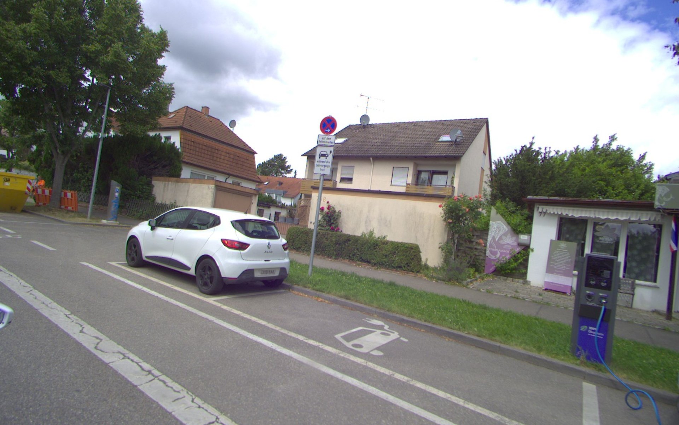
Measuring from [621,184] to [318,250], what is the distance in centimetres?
1575

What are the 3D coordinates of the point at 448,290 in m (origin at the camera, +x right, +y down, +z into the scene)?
(2.74, 1.68, 8.88)

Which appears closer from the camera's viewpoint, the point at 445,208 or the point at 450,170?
the point at 445,208

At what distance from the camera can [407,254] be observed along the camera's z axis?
10.5 meters

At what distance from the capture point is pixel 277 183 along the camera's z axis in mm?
72054

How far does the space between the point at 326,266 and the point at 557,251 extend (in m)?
6.81

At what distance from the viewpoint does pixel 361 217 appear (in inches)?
522

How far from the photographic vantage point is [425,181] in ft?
79.5

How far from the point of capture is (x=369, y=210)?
13134 millimetres

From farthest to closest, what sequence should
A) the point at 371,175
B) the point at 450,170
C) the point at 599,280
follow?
the point at 371,175 > the point at 450,170 > the point at 599,280

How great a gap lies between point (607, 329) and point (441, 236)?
7.03m

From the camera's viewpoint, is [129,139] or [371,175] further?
[371,175]

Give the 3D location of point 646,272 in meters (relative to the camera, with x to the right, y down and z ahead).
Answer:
(8.48, 1.34, 9.69)

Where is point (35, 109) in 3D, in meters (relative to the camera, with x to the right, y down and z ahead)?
(-15.93, -5.61, 18.21)

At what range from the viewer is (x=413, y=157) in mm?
23591

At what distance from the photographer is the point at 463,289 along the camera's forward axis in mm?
9049

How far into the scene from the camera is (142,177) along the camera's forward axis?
67.7 ft

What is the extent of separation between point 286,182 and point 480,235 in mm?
62447

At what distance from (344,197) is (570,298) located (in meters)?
7.98

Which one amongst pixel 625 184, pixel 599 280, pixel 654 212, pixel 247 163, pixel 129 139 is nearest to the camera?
pixel 599 280

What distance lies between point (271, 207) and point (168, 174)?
14659mm

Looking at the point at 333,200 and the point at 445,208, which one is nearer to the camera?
the point at 445,208

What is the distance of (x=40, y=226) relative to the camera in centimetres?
1237
